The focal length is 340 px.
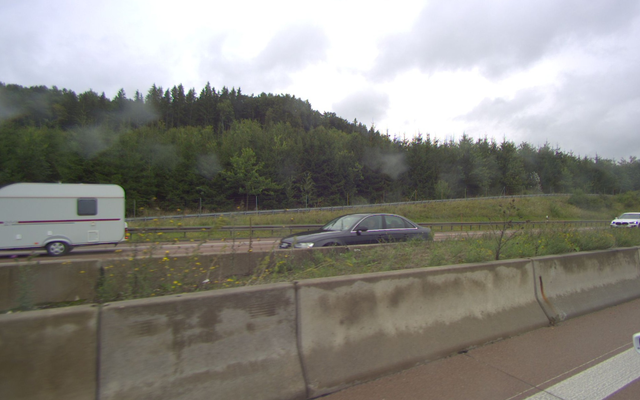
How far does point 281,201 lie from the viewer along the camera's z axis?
3815 centimetres

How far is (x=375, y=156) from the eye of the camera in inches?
1778

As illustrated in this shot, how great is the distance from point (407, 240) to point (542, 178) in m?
82.5

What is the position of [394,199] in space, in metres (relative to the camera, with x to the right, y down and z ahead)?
(10.37, -0.12, 46.78)

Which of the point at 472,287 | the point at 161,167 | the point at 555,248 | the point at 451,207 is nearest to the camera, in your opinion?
the point at 472,287

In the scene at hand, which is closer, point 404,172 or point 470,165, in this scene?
point 404,172

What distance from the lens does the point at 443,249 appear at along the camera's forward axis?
15.8ft

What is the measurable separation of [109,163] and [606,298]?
37714 mm

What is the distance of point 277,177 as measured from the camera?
128 ft

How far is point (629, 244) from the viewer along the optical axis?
245 inches

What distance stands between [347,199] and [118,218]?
3172 cm

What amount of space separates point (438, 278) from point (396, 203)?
35565 mm

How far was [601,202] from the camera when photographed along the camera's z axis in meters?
62.5

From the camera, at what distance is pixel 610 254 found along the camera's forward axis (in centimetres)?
571

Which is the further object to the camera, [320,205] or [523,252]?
[320,205]

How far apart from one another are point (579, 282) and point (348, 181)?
39046 mm

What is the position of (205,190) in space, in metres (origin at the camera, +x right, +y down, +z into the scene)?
(-11.71, -0.92, 34.52)

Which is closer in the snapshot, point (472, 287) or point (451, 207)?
point (472, 287)

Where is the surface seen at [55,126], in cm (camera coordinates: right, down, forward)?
(-3286, -881, 4216)

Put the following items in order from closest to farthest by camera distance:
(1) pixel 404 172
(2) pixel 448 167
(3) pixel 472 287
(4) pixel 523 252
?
1. (3) pixel 472 287
2. (4) pixel 523 252
3. (1) pixel 404 172
4. (2) pixel 448 167

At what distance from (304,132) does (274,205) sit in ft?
40.0

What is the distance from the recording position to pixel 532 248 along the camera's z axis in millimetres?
4793

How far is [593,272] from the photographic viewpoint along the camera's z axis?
17.4 feet
